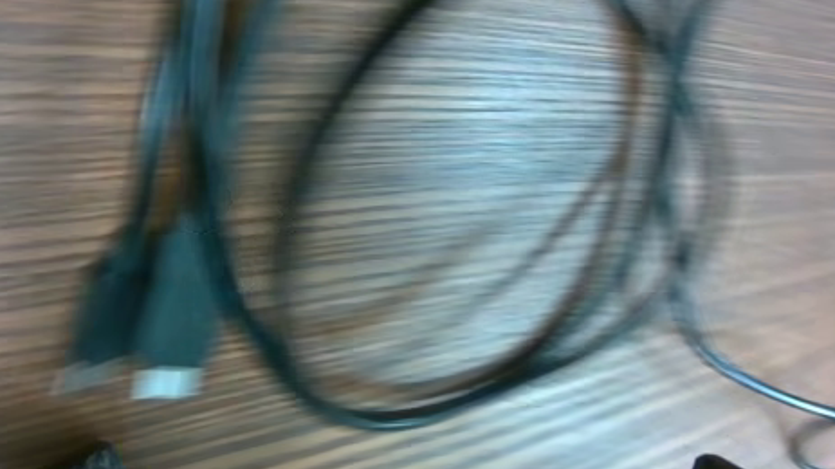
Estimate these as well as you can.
The length of the small plug near (177, 331) is about 2.8 cm.
For the small plug near (177, 331), the width is 1.2 cm.
The camera depth at the small plug near (177, 331) is 9.8 cm.
